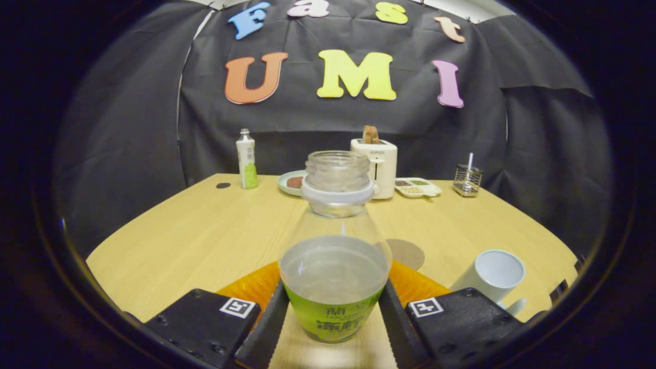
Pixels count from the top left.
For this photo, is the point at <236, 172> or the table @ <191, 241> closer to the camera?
The table @ <191, 241>
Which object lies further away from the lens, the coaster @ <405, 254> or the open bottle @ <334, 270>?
The coaster
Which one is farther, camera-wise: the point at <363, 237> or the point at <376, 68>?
The point at <376, 68>
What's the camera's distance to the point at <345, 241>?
87 millimeters
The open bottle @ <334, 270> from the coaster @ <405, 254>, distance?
236 millimeters
